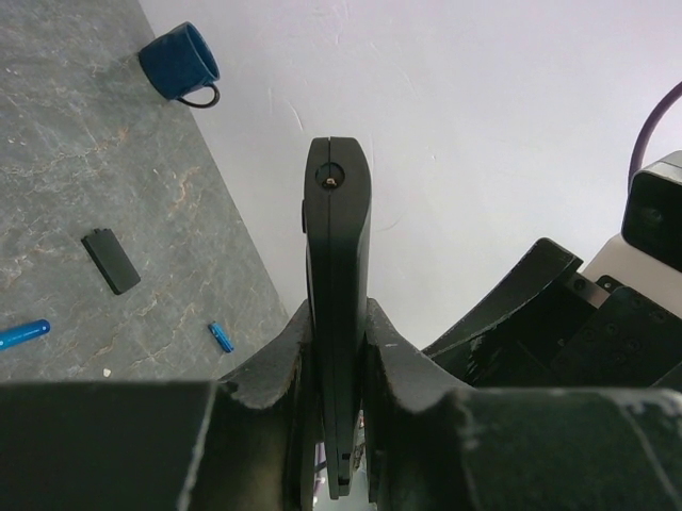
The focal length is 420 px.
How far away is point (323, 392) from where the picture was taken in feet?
0.363

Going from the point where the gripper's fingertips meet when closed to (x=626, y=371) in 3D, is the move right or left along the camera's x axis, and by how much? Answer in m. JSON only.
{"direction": "right", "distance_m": 0.110}

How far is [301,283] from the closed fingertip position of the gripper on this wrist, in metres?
0.670

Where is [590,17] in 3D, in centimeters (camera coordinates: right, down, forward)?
(41.9, -41.2, 71.2)

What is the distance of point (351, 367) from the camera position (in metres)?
0.102

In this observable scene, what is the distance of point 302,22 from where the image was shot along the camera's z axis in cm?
73.8

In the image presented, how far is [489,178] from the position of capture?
2.534 ft

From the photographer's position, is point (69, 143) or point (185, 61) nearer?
point (69, 143)

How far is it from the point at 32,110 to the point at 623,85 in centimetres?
86.4

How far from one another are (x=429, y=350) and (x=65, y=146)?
38.0cm

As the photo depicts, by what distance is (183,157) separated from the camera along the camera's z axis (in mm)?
622

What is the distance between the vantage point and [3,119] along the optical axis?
32.1 centimetres

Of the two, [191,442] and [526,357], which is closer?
[191,442]

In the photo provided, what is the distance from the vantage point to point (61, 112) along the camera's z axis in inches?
15.35

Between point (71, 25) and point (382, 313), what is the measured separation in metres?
0.547

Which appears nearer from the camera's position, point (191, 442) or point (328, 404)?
point (191, 442)

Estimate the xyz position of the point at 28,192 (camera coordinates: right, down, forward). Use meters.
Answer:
(-0.243, -0.049, 0.315)

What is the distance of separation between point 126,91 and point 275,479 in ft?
1.966

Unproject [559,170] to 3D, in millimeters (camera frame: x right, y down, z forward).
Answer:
(390, -158, 763)

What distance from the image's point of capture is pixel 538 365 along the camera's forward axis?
18.6 centimetres

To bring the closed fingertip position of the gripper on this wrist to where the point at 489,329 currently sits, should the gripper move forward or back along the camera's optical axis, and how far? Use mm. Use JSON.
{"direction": "forward", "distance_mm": 35}

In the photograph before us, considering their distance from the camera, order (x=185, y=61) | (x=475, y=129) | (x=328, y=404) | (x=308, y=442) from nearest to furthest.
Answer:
(x=308, y=442), (x=328, y=404), (x=185, y=61), (x=475, y=129)

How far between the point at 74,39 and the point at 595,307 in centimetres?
56.8

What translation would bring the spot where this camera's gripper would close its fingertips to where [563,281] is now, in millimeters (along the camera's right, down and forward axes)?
(103, -8, 44)

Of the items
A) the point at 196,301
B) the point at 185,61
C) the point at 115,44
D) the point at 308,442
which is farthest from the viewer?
the point at 185,61

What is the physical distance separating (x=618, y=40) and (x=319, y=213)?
873mm

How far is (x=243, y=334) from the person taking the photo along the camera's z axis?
56.9 cm
